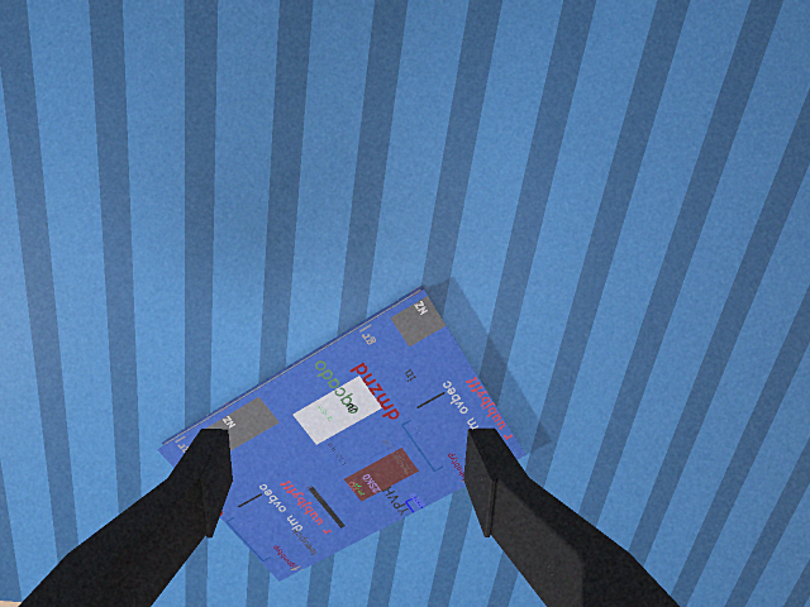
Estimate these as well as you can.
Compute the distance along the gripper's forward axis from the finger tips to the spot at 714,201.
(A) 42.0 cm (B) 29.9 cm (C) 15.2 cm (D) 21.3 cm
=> C
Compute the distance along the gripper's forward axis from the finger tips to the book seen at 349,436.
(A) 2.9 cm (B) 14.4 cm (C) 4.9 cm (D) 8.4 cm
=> B
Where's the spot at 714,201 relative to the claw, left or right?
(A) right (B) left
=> A
